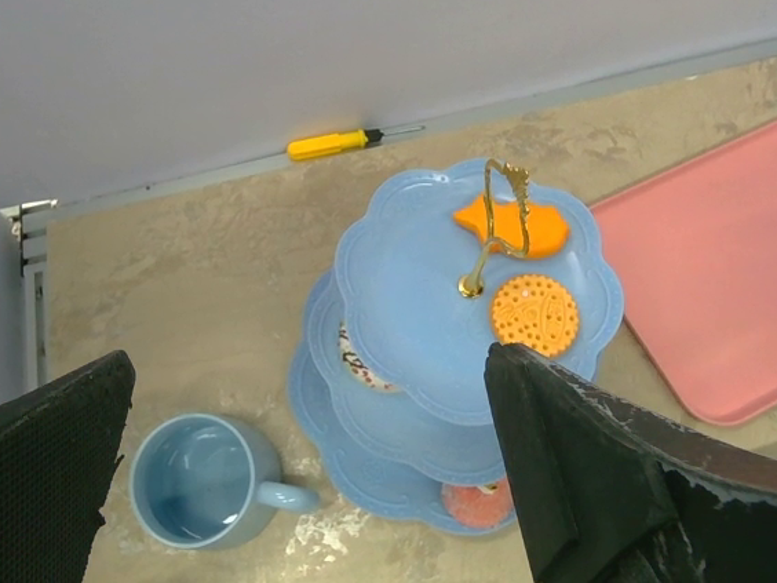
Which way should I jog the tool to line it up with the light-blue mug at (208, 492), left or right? left
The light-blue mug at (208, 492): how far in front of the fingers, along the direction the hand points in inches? 3.9
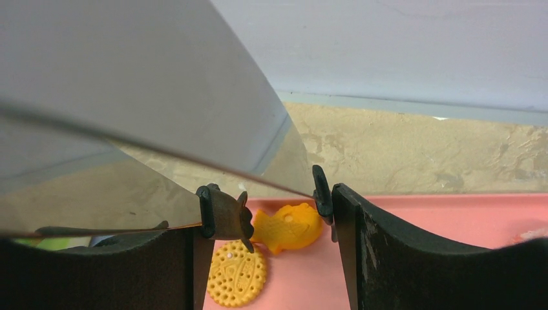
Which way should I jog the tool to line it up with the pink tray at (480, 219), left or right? right
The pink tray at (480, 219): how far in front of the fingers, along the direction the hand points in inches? 0.6
